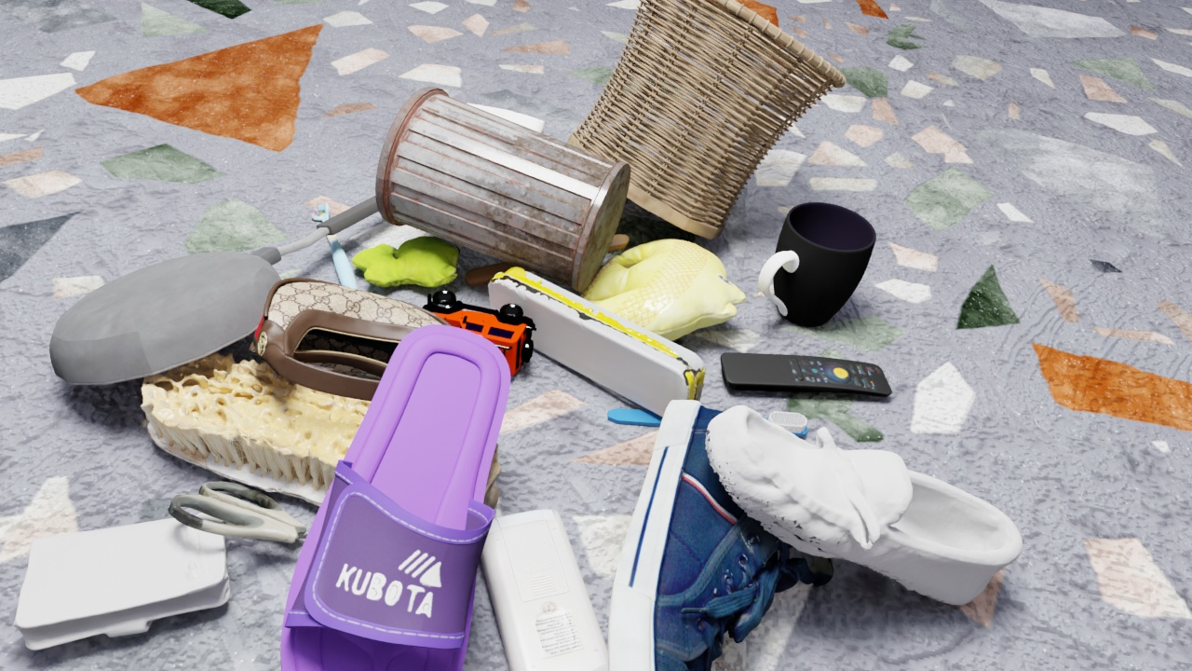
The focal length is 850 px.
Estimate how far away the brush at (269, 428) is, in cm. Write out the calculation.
Edge pixels: (143, 380), (342, 456)
Physical span parallel to the image plane ≈ 15.3 cm
Apparent span = sqrt((342 - 143)^2 + (456 - 380)^2) = 213 px
Distance = focal length * physical span / apparent span = 850 * 15.3 / 213 = 61.1 cm
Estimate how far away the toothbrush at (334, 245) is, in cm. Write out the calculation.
Edge pixels: (318, 204), (351, 288)
Physical span parallel to the image plane ≈ 8.7 cm
Apparent span = sqrt((351 - 318)^2 + (288 - 204)^2) = 90 px
Distance = focal length * physical span / apparent span = 850 * 8.7 / 90 = 82.2 cm
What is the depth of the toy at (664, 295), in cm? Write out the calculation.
Edge pixels: (611, 258), (734, 316)
Physical span parallel to the image plane ≈ 12.7 cm
Apparent span = sqrt((734 - 611)^2 + (316 - 258)^2) = 136 px
Distance = focal length * physical span / apparent span = 850 * 12.7 / 136 = 79.4 cm
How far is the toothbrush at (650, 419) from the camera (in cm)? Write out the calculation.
Edge pixels: (606, 412), (808, 424)
Physical span parallel to the image plane ≈ 16.7 cm
Apparent span = sqrt((808 - 606)^2 + (424 - 412)^2) = 202 px
Distance = focal length * physical span / apparent span = 850 * 16.7 / 202 = 70.3 cm
